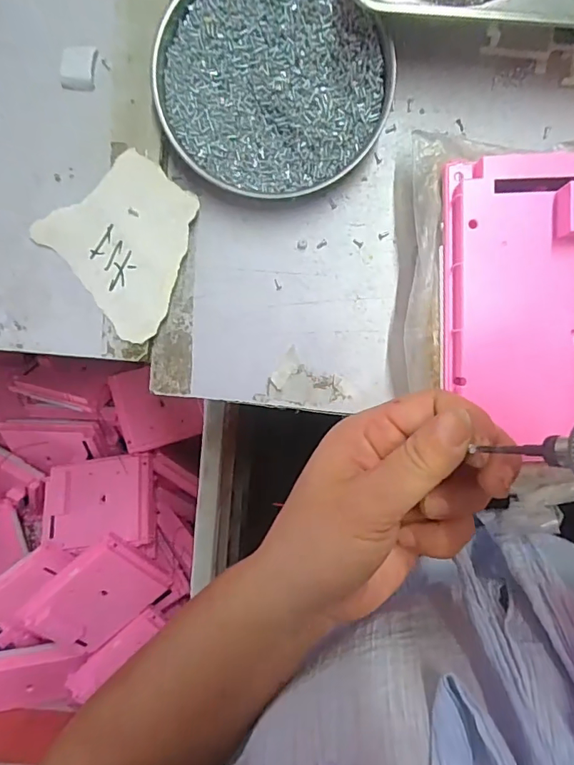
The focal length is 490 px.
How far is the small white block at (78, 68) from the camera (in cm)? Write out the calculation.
Opposite edges: (78, 45), (78, 91)
Real span ≈ 2.8 cm
Span in the image = 91 - 45 = 46 px
Distance = focal length × real span / span in the image = 490 × 2.8 / 46 = 29.8 cm
